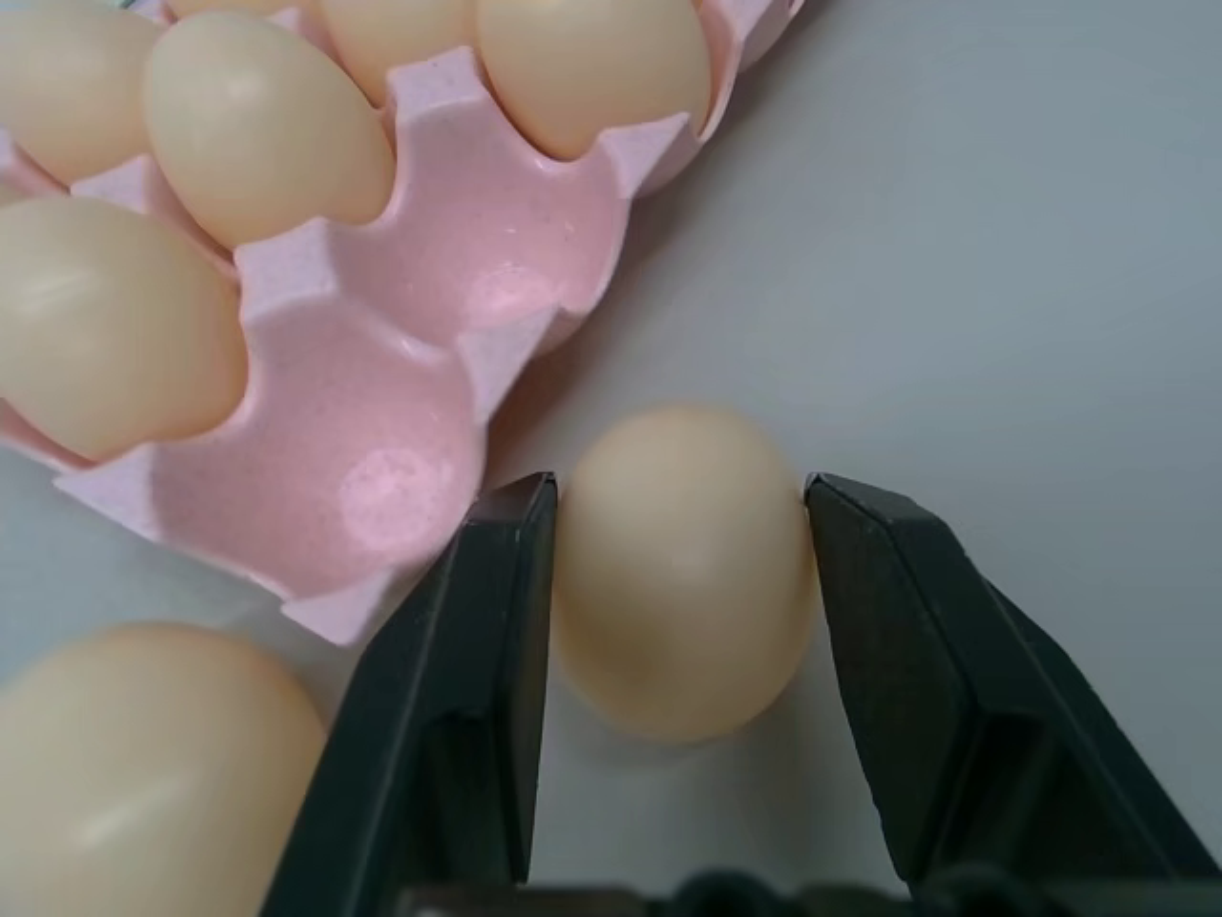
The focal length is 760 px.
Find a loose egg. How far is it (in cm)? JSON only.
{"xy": [684, 568], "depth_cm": 9.1}
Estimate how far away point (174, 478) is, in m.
0.113
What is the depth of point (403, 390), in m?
0.130
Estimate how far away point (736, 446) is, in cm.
10.2
